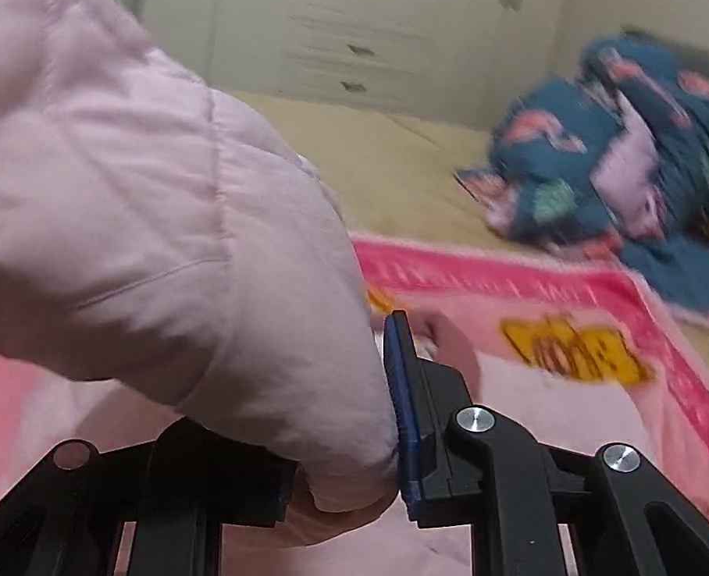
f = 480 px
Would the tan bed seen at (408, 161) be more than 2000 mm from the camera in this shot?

No

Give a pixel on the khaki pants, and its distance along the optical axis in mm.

I can't see the khaki pants here.

